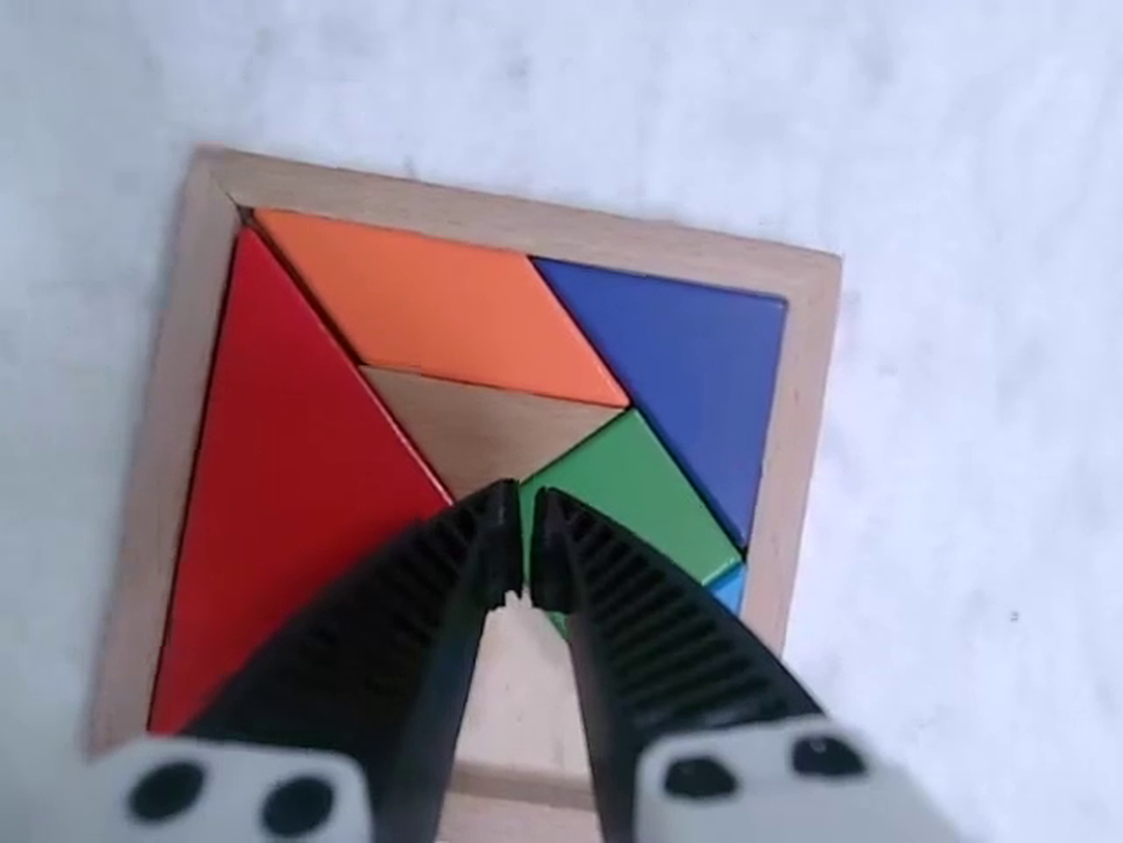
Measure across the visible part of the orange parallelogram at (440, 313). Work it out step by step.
Real size: about 2.4 cm
Endpoints: (429, 374), (453, 243)
Size in pixels = sqrt((453 - 429)^2 + (374 - 243)^2) = 133 px
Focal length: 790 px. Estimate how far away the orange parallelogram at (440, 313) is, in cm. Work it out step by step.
Distance from the camera = focal length * real size / size in pixels = 790 * 2.4 / 133 = 14.3 cm
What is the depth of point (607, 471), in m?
0.144
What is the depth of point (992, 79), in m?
0.154
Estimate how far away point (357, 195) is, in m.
0.144
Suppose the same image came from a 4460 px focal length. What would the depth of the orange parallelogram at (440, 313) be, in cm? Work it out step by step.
Distance from the camera = focal length * real size / size in pixels = 4460 * 2.4 / 133 = 80.5 cm
